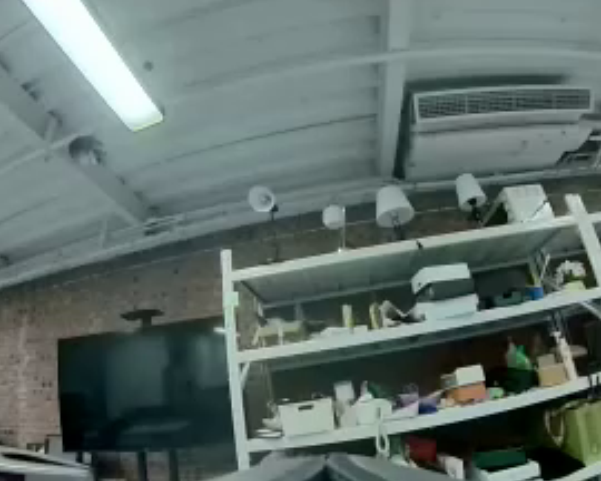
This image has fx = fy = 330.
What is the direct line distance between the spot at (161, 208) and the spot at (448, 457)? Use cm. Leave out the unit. 274
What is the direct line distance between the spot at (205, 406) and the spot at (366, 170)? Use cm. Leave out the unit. 206
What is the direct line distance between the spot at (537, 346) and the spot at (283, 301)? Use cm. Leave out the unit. 170
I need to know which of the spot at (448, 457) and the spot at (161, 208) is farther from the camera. spot at (161, 208)
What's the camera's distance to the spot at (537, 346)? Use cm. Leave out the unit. 179
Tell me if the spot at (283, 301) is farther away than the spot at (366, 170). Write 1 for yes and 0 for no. 0
